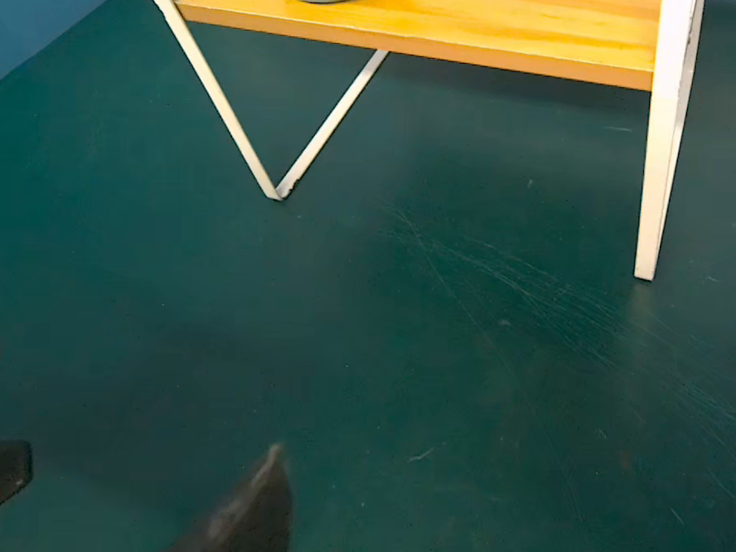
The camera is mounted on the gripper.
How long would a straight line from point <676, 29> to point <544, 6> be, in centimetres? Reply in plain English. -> As the crow flies, point <676, 29> to point <544, 6> is 9.0 cm.
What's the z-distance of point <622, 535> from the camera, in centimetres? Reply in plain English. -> The camera sees point <622, 535> at a depth of 28.1 cm.
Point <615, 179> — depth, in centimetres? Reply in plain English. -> Relative to the camera, point <615, 179> sits at a depth of 39.5 cm.
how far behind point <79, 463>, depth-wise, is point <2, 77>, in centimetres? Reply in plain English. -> The depth of point <2, 77> exceeds that of point <79, 463> by 29.1 cm.
